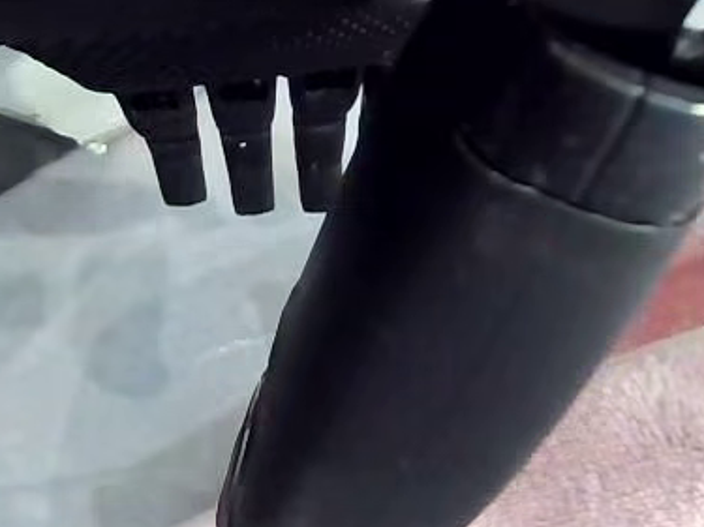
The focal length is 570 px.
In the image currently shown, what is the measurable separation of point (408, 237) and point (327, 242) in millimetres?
13

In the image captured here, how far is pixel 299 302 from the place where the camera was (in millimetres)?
68

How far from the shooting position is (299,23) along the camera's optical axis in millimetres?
69

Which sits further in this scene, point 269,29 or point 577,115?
point 269,29

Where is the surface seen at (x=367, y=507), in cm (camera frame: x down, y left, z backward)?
(2.9, -0.2, -7.0)

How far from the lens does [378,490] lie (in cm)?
6.8

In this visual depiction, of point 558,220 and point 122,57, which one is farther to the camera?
point 122,57

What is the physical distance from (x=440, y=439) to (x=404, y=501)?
0.44 inches

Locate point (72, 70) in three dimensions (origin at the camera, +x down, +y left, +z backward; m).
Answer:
(-0.026, 0.038, -0.074)

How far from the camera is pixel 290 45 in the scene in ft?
0.248

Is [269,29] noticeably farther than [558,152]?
Yes

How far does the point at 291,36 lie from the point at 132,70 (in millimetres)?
23

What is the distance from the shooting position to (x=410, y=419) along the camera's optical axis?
2.44 inches

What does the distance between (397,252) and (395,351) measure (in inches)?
0.42

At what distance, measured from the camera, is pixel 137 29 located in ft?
0.217

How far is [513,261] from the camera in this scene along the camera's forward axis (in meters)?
0.052

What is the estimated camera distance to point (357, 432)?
0.064 m

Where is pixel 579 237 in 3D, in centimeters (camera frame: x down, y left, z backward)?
(-0.2, -1.9, -5.1)

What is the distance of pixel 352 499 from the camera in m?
0.069

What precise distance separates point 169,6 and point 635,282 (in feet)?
0.185

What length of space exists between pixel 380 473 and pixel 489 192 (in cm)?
3.5
